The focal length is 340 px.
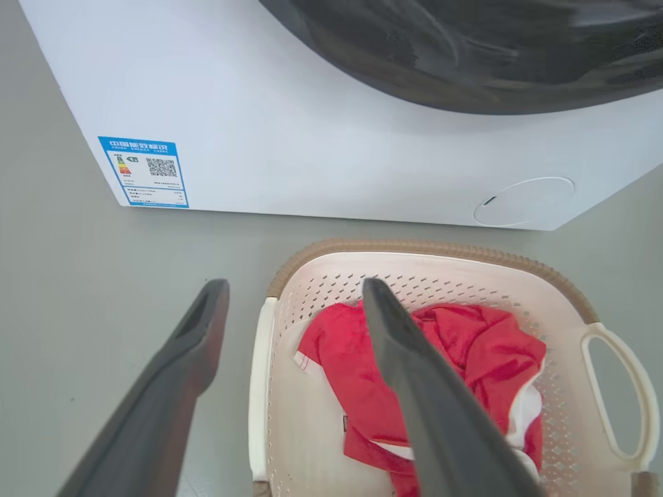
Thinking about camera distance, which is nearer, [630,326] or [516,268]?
[516,268]

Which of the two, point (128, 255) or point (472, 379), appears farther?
point (128, 255)

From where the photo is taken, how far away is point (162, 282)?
366 millimetres

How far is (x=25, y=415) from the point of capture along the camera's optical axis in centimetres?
28.0

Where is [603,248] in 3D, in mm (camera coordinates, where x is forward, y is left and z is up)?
(523, -399, 0)

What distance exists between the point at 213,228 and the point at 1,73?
384mm

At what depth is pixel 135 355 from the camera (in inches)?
12.87

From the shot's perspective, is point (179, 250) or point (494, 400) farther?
point (179, 250)

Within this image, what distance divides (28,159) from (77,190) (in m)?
0.08

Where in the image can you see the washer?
[309,138]

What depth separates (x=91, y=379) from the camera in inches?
12.11

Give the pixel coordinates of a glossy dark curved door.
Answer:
(517, 48)

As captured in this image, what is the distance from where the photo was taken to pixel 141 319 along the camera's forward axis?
0.34m

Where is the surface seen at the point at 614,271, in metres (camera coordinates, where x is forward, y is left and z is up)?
(0.522, -0.415, -0.034)

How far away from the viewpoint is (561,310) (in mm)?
307

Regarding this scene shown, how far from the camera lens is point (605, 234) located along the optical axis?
0.53m

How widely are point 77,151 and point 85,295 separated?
195 mm

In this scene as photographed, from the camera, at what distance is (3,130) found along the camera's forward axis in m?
0.39

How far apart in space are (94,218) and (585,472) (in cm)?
53.5

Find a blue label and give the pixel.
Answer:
(144,172)
